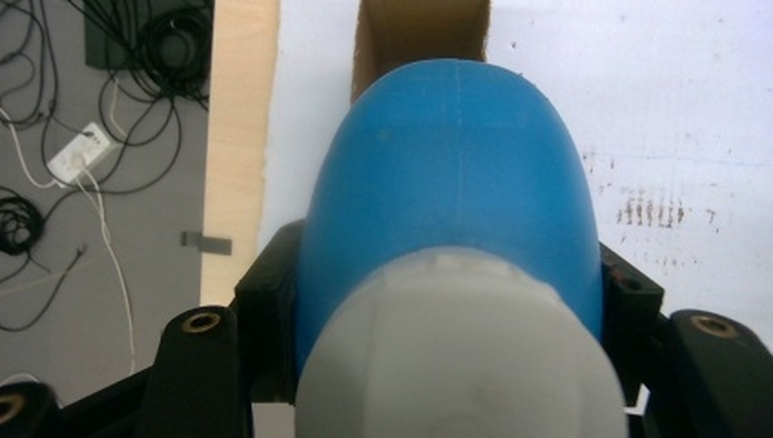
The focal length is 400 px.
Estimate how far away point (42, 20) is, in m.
1.19
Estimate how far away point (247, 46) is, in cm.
49.0
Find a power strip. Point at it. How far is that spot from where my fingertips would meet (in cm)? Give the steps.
Where the fingertips would meet: at (420, 245), depth: about 11.4 cm
Power strip: at (79, 157), depth: about 120.8 cm
Ahead = object depth - fingertip depth = 120.8 - 11.4 = 109.4 cm
Right of the fingertips: about -95.8 cm
Down from the fingertips: about -19.7 cm
Total distance = sqrt(ahead^2 + right^2 + down^2) = sqrt(109.4^2 + (-95.8)^2 + (-19.7)^2) = 146.7 cm
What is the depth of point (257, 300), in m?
0.07
